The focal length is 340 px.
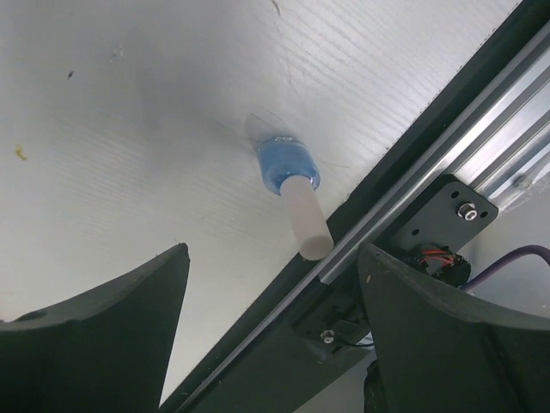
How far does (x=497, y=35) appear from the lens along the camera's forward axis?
19.2 cm

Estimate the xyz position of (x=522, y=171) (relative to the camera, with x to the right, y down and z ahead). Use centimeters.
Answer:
(18.7, -3.0, 25.1)

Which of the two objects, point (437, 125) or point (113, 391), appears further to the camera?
point (437, 125)

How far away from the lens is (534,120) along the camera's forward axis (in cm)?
22.5

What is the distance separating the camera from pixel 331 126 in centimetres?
20.8

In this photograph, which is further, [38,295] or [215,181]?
[38,295]

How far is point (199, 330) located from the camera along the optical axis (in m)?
0.31

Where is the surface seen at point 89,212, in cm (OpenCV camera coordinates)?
(-12.2, 0.1, 21.7)

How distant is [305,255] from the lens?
0.14 metres

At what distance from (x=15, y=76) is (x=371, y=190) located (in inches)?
8.71

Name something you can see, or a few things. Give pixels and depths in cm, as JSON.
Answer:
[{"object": "dark rail", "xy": [412, 172], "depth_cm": 24.3}]

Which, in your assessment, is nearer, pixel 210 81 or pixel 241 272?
pixel 210 81

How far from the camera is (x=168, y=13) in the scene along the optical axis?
0.520 ft

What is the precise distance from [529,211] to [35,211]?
1.234 feet

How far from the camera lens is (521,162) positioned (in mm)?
245

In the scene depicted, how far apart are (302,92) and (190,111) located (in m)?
0.06

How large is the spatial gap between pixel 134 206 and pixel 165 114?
0.07 meters

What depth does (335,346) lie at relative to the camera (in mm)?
353
